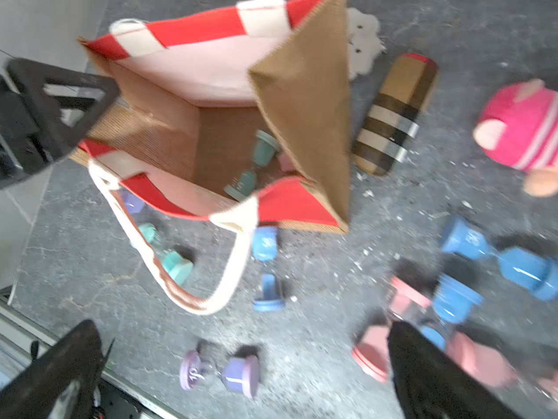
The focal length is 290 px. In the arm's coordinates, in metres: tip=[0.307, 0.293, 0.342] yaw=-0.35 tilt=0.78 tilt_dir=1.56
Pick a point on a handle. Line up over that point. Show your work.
Handle: at (238, 218)
Where the gripper would land: (330, 271)
Error right in the picture ≈ -0.040 m
Error up in the picture ≈ 0.044 m
Picture right, in the arm's axes = (cos(yaw), sin(yaw)) = (cos(-0.35), sin(-0.35)) = (0.939, -0.343)
Picture up, in the arm's axes = (-sin(yaw), cos(yaw)) = (0.343, 0.939)
Move = error right × picture right + error up × picture up = -0.040 × (0.939, -0.343) + 0.044 × (0.343, 0.939) = (-0.022, 0.055) m
Target = tip + move = (0.307, 0.293) + (-0.022, 0.055) = (0.285, 0.348) m
Length of the move = √((-0.022)² + 0.055²) = 0.059 m
Lined up before moving (within 0.02 m)? 0.059 ≥ 0.02, so no
